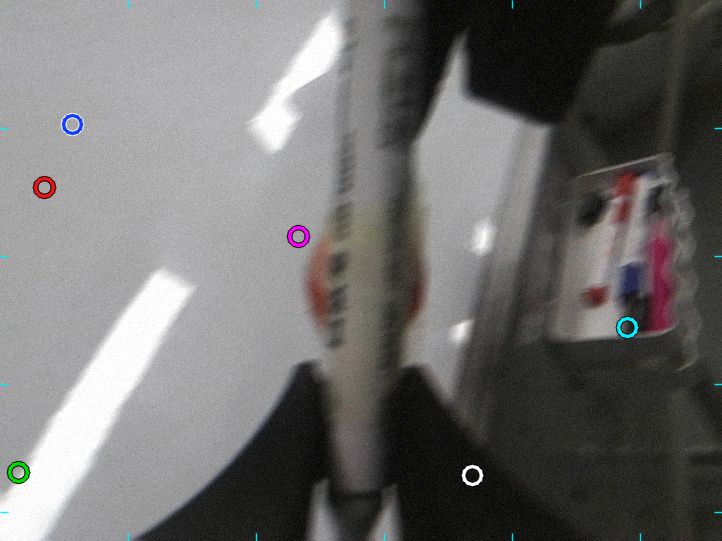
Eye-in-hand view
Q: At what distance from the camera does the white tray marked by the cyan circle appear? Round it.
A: Somewhere near 0.41 m.
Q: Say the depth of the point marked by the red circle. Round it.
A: The camera is 0.29 m from the point marked by the red circle.
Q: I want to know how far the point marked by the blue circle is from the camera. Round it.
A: Maybe 0.32 m.
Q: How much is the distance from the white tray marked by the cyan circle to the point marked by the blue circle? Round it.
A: Close to 0.39 m.
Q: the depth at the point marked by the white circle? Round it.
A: The point marked by the white circle sits about 0.08 m away.
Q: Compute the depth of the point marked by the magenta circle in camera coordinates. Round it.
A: 0.29 m.
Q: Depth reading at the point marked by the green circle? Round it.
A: The depth is 0.20 m.
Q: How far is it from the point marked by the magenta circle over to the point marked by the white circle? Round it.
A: 0.22 m
